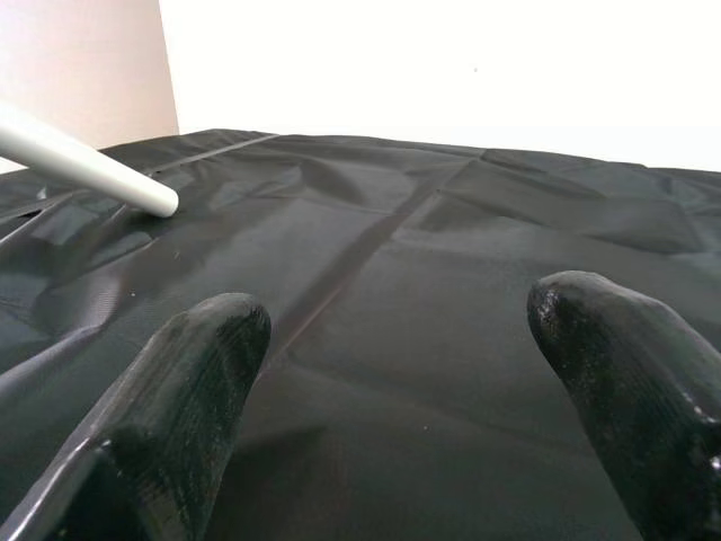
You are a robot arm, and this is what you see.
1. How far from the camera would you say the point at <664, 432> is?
0.062 m
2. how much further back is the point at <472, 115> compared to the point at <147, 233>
0.298 m
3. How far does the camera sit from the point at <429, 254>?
0.218 m
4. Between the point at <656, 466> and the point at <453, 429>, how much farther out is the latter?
0.061 m
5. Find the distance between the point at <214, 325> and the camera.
0.078 m
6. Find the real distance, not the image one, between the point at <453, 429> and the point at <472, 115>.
0.464 m
